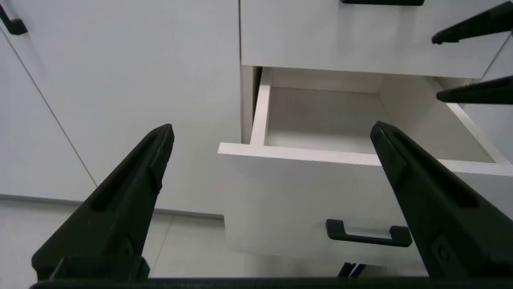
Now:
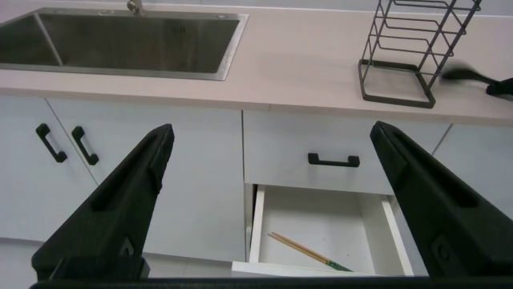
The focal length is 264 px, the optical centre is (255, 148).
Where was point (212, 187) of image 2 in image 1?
[194, 76]
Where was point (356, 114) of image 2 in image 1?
out of view
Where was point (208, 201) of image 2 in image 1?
[190, 105]
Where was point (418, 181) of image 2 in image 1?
on the gripper
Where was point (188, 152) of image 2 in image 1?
[155, 0]
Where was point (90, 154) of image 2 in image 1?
[10, 17]
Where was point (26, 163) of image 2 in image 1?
out of view
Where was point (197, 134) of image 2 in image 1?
out of view
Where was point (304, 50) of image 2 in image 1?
out of view
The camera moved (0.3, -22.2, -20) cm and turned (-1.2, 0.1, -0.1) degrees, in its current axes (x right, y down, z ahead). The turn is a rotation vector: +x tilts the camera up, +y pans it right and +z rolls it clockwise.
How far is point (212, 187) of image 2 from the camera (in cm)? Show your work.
Same point in image 1: (194, 76)
Lens distortion: small
With the camera's turn undone = (194, 76) rotated by (1.2, -0.1, 0.1) degrees = (193, 70)
Disparity in y = 70 - 187 = -117 px
Pixels from centre = 70 - 148 = -78 px
Depth = (focal length · move down - pixels from centre · move ahead) / disparity = (264 · (-22.2) - (-78) · (-20)) / (-117) = (-5860.8 - 1560) / (-117) = -7420.8 / (-117) = 63.4 cm
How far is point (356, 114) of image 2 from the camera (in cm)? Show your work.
Same point in image 1: out of view, so can't triangulate
Depth by eye ≈ 44.3 cm
